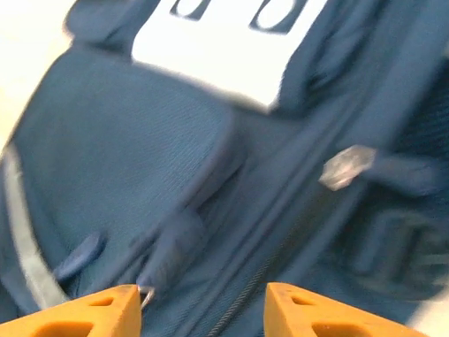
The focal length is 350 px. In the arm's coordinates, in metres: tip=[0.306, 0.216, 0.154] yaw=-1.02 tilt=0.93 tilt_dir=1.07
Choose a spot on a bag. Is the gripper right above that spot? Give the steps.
Bag: pixel (201, 155)
Spot straight below the gripper: (260, 296)
Gap right in the picture ≈ -0.015 m
Gap up in the picture ≈ 0.050 m
Picture right, in the arm's axes = (cos(yaw), sin(yaw)) = (cos(-1.02), sin(-1.02)) = (0.523, -0.852)
Picture up, in the arm's axes = (-sin(yaw), cos(yaw)) = (0.852, 0.523)
Move = gap right × picture right + gap up × picture up = -0.015 × (0.523, -0.852) + 0.050 × (0.852, 0.523) = (0.035, 0.039) m
New position = tip + move = (0.306, 0.216) + (0.035, 0.039) = (0.341, 0.255) m
Distance to move = √(0.035² + 0.039²) = 0.052 m
Lined up (within 0.02 m)? 0.052 ≥ 0.02, so no
